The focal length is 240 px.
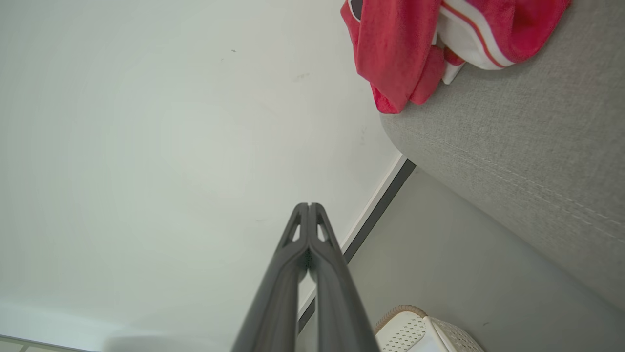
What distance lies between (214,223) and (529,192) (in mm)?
727

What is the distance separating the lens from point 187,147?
619 mm

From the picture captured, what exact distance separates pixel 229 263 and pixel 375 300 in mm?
487

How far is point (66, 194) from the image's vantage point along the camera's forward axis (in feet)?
2.06

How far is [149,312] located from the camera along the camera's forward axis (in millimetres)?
856

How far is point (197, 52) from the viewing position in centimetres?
52.8

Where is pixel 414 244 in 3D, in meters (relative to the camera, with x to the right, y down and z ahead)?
(0.294, 0.140, 0.672)

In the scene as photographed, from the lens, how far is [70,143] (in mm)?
574

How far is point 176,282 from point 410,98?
0.89 meters

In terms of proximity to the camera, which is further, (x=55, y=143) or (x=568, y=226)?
(x=55, y=143)

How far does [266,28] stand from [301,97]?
0.17 meters

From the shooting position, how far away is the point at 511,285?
1.376 ft

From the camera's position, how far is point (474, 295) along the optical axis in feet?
1.56

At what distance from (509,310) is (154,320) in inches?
42.86

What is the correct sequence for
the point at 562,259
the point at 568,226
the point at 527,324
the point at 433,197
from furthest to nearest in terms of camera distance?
the point at 433,197
the point at 527,324
the point at 562,259
the point at 568,226

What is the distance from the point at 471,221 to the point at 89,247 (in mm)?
1070

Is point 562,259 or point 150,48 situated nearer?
point 562,259

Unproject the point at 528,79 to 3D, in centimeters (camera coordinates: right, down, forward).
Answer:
(15.5, -8.3, 16.1)

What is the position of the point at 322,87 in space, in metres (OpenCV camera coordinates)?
(0.030, -0.272, 0.595)

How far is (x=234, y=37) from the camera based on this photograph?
20.66 inches

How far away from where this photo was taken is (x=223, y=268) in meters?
0.81

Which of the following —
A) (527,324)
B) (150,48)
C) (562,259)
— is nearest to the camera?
(562,259)

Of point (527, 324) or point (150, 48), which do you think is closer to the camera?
point (527, 324)
